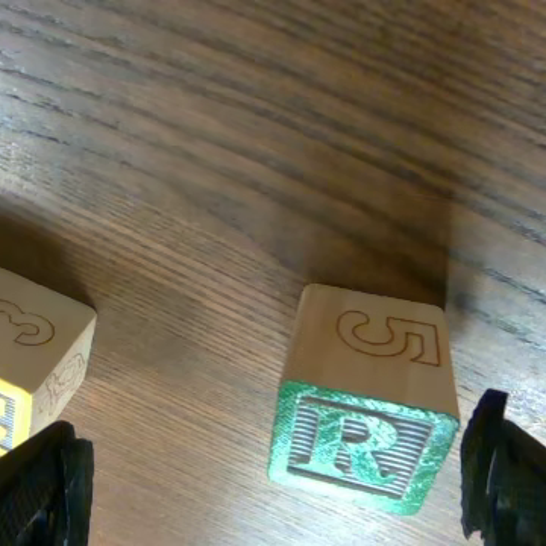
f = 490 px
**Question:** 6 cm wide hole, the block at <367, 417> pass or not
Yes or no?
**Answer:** yes

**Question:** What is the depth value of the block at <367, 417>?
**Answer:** From the lens, the block at <367, 417> is about 8.4 cm away.

